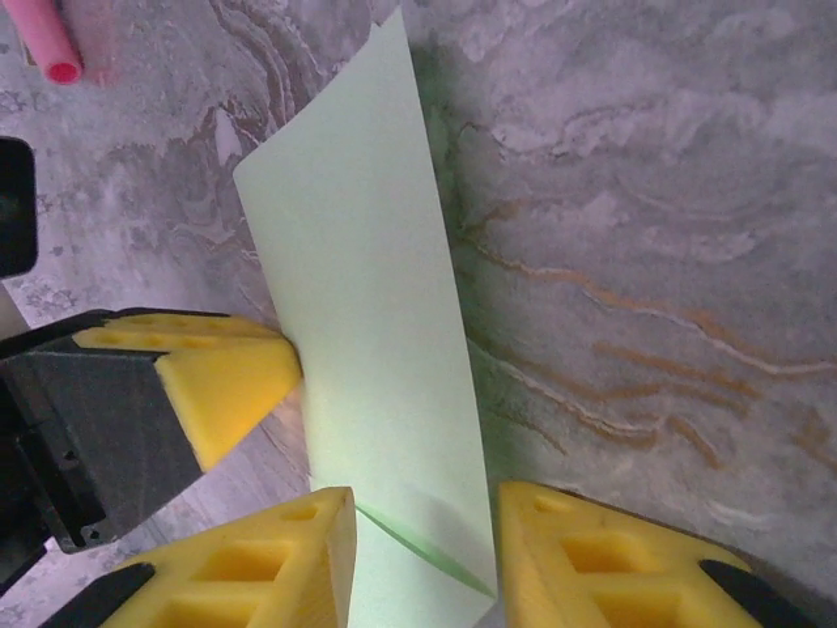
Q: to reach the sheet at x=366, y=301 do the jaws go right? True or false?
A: false
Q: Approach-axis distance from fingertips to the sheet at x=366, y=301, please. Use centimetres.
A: 4.0 cm
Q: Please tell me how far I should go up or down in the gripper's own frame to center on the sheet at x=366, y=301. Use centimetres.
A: up: 2.4 cm
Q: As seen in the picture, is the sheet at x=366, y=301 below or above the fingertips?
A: above
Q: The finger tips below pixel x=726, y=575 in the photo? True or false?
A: false
